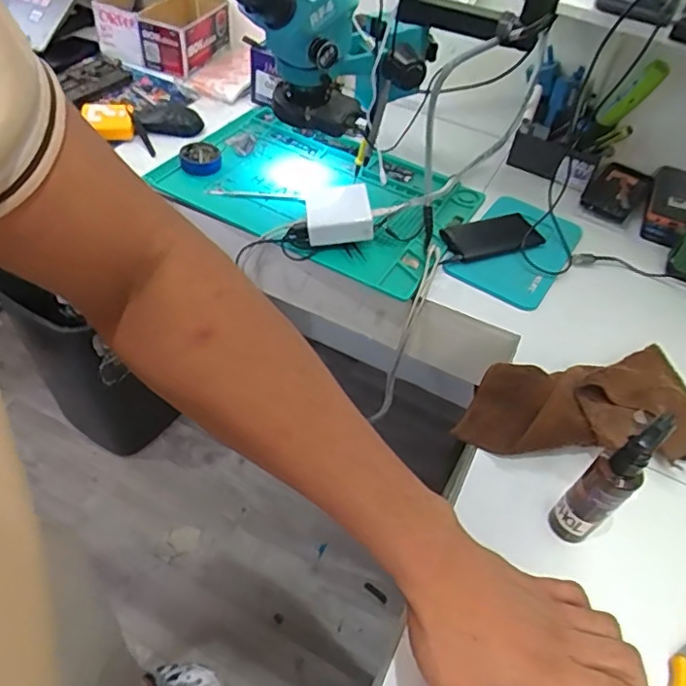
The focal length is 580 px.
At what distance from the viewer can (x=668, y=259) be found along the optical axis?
79.3 cm

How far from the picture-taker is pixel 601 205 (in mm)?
855

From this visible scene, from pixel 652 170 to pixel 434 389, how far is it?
51.6 cm

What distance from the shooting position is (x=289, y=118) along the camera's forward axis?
762mm

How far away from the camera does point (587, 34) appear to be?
70.2 centimetres

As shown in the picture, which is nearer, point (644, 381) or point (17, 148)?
point (17, 148)

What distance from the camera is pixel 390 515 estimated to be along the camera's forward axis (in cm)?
32.5

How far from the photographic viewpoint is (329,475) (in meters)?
0.325

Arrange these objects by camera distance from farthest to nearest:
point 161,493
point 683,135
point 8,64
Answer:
point 161,493, point 683,135, point 8,64

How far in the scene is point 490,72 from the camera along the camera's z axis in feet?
2.623

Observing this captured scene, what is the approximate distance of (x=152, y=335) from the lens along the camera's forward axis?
0.297m

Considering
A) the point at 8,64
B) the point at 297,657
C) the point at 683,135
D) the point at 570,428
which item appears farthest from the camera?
the point at 297,657

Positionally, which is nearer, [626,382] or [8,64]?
[8,64]

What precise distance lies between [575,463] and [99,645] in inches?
20.20

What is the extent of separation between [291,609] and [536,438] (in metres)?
0.827

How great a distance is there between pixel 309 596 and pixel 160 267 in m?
1.097

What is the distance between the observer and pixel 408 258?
77.0 cm

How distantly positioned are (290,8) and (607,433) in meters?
0.547

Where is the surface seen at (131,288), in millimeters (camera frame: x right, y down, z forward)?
(-106, -27, 288)

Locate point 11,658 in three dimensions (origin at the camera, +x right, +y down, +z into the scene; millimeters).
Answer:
(-135, 128, 234)

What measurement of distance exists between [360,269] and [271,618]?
81.5 cm

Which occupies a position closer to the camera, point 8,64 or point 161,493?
point 8,64

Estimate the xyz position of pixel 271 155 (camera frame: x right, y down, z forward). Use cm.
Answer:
(-11.2, -29.3, 90.0)
